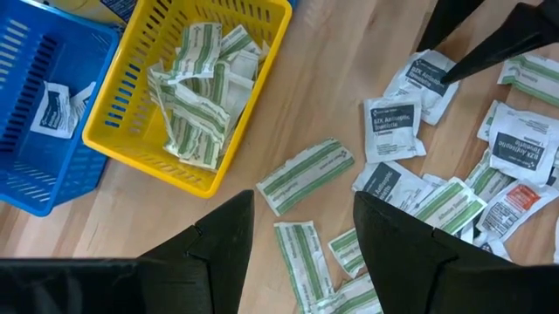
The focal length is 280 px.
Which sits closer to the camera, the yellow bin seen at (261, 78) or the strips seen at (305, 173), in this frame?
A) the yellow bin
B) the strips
A) the yellow bin

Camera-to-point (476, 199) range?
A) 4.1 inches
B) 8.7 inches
B) 8.7 inches

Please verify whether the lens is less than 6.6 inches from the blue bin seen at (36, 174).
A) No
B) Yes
A) No

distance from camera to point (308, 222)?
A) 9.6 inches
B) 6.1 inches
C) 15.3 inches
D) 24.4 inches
A) 9.6 inches

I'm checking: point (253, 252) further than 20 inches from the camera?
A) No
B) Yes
A) No

